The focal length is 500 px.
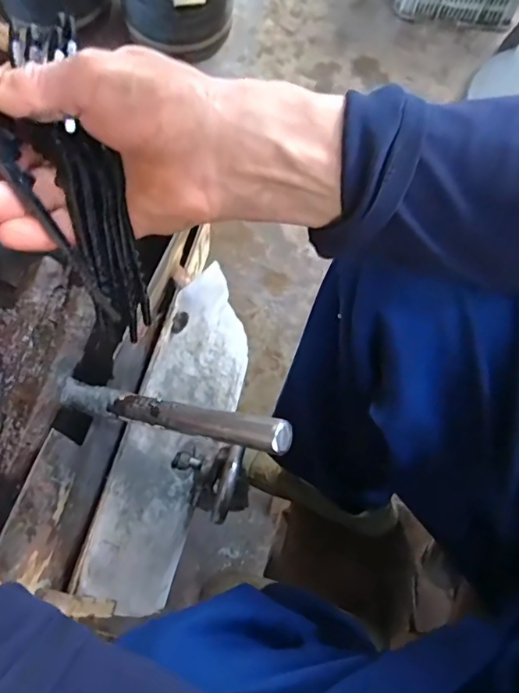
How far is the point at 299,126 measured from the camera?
256 millimetres

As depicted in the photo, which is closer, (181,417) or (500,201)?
(500,201)

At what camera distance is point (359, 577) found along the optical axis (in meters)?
0.674

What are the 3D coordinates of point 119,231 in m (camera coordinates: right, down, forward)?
(-0.081, -0.059, 0.289)

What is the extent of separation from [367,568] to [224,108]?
0.640 m

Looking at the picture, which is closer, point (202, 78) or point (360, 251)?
point (202, 78)

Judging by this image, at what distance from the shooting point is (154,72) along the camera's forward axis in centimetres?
24.2

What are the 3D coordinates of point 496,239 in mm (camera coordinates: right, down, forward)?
(117, -48, 275)

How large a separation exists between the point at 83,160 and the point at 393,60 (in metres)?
1.662

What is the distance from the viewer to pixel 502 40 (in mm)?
1724

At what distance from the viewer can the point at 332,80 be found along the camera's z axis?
1.650m

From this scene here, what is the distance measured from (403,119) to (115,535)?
1.260 ft

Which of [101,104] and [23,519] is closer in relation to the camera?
[101,104]

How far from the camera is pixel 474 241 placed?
0.900ft

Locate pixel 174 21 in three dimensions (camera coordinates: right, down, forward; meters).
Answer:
(-0.250, -0.852, 1.527)

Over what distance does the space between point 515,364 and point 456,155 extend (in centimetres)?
14.1

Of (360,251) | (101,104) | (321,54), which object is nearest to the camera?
(101,104)

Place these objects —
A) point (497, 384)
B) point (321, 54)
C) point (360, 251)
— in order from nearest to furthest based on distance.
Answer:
point (360, 251), point (497, 384), point (321, 54)

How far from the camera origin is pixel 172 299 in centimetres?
48.3

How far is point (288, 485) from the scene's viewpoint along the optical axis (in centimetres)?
68.9

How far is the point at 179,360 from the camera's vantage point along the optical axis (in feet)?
1.661

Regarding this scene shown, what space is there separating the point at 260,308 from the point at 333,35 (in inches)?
39.99

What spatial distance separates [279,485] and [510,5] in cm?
170.1
